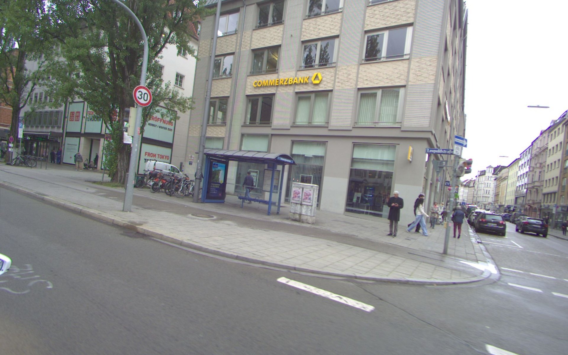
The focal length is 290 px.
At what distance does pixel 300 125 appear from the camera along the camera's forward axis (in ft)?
63.8

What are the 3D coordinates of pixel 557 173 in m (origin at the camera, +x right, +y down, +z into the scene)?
(44.15, -1.82, 47.31)

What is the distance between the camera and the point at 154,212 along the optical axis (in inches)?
386

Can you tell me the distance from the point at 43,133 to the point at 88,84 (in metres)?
25.8

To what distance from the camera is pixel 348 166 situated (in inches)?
693

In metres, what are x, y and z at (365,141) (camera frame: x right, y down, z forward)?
(4.69, -2.49, 17.12)

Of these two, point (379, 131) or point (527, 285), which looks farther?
point (379, 131)

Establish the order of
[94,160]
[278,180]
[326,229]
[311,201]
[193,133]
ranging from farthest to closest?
1. [94,160]
2. [193,133]
3. [278,180]
4. [311,201]
5. [326,229]

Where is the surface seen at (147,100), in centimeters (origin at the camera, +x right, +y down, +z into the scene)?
(-425, -252, 902)

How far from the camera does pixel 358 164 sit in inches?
710

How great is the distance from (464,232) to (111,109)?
2273cm

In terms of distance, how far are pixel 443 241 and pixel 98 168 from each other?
111ft

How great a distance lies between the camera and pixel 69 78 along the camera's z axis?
49.6 feet

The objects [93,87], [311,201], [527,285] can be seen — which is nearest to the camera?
[527,285]

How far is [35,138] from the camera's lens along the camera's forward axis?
37819 mm

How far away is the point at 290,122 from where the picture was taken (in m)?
19.7

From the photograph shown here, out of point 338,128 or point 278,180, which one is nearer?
point 278,180

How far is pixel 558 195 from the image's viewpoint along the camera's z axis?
46.0m

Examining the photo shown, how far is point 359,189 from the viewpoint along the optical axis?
2365 centimetres

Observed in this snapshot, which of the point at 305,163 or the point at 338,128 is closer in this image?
the point at 338,128

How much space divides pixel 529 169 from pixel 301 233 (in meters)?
77.6

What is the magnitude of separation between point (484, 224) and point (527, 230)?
26.4 ft

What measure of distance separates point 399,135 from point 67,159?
38.6m
